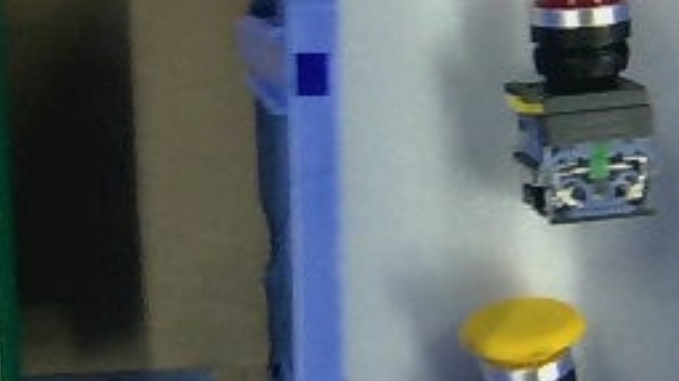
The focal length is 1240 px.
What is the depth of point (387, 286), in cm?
40.5
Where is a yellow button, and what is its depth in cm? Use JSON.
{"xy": [517, 334], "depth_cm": 38.1}
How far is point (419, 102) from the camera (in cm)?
39.5
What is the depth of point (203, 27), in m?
0.422
